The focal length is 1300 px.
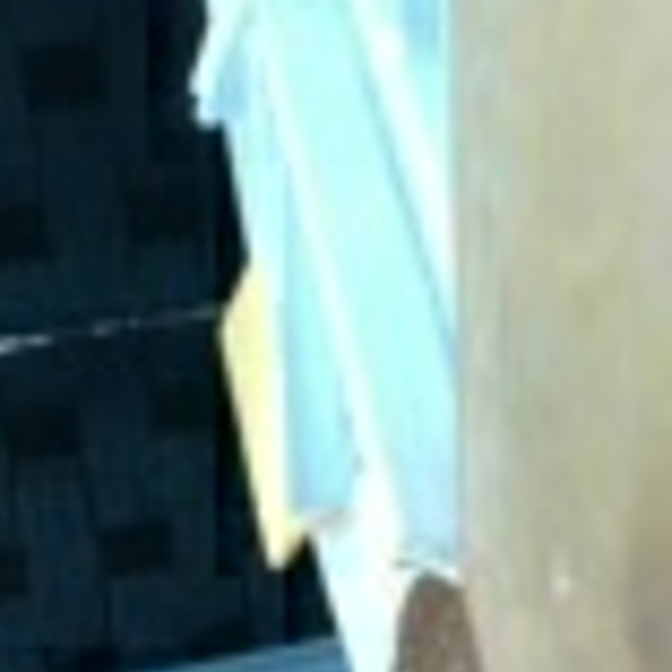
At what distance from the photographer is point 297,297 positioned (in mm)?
199

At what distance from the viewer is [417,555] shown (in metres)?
0.133

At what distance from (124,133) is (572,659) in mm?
580

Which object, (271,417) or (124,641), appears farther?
(124,641)

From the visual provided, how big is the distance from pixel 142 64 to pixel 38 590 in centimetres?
28.1

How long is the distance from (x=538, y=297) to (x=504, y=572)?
3.0 cm

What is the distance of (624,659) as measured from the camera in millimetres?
59

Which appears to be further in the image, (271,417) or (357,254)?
(271,417)

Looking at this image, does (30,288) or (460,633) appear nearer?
(460,633)

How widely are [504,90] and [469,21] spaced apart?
15 millimetres

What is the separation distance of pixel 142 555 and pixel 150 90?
24.6cm

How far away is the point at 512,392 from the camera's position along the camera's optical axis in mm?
88

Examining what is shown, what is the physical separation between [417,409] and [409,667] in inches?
2.96

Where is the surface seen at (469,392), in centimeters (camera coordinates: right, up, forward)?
(1.2, -0.5, 11.2)

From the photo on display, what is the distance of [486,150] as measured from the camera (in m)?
0.092

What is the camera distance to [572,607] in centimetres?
7.2

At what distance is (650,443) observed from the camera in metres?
0.052

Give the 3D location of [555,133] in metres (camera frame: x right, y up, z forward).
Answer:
(0.011, 0.011, 0.067)

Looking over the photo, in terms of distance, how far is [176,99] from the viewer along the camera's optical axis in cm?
62.8

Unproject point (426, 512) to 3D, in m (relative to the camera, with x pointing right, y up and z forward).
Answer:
(0.009, -0.018, 0.132)

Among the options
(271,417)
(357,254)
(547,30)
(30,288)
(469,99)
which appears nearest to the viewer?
(547,30)

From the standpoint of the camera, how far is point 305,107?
15.9 centimetres

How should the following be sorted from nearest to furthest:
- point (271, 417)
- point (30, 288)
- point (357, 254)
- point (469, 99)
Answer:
1. point (469, 99)
2. point (357, 254)
3. point (271, 417)
4. point (30, 288)
